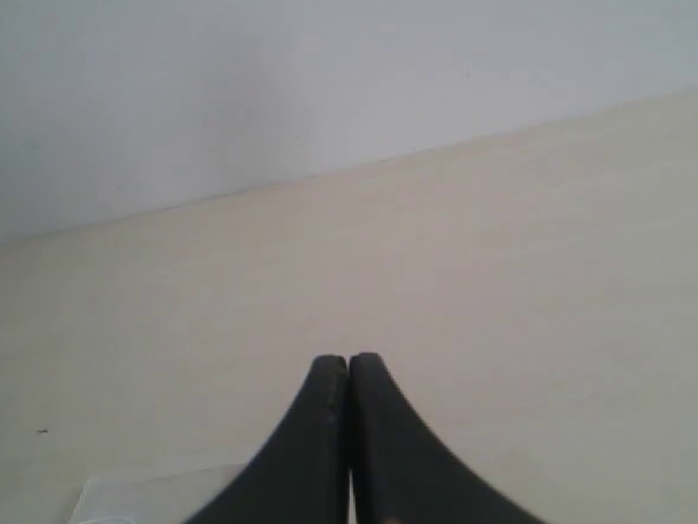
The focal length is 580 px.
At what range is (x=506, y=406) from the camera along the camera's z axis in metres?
0.35

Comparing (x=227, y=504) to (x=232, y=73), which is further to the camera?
(x=232, y=73)

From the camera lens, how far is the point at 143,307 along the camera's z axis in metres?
0.56

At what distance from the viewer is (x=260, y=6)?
623mm

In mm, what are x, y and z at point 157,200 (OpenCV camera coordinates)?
(-255, -82, 767)

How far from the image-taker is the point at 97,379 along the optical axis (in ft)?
1.59

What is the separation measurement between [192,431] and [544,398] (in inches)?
9.13

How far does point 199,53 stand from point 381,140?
0.24 meters

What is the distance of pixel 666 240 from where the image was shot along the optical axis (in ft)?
1.46

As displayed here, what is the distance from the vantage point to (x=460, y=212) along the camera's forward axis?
562 millimetres

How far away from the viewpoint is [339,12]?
62.2cm

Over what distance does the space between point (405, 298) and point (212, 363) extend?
16.2cm

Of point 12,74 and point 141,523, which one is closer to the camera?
point 141,523

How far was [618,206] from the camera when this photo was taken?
0.50 metres

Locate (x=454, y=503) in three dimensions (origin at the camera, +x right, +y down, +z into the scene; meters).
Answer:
(0.012, 0.028, 0.069)

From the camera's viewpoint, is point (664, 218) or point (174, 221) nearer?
point (664, 218)

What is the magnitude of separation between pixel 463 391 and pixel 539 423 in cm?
5.1

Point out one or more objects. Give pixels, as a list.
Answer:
- clear case [140, 489]
